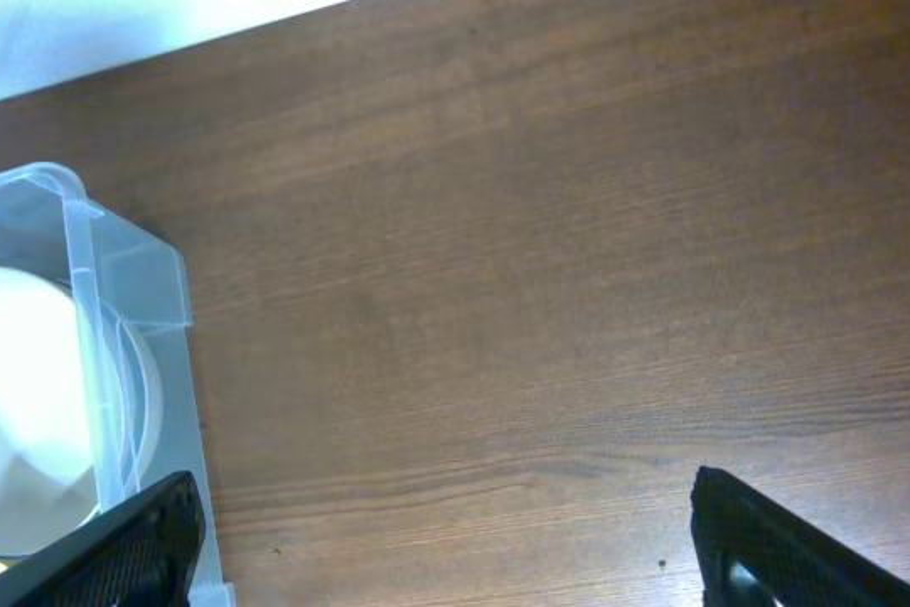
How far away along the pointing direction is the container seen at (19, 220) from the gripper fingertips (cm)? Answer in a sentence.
The axial distance from the jaws to the container is 28.5 cm.
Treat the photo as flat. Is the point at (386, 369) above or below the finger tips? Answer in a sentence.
The point at (386, 369) appears above the finger tips in the photo.
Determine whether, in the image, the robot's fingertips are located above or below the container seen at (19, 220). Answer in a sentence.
The robot's fingertips appear below the container seen at (19, 220) in the image.
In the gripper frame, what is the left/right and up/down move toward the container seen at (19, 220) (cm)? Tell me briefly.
Shift 28.5 cm to the left and 3.1 cm down.
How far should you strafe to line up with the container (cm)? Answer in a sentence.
The arm's lateral step to align the jaws with the container is 28.5 cm to the left.
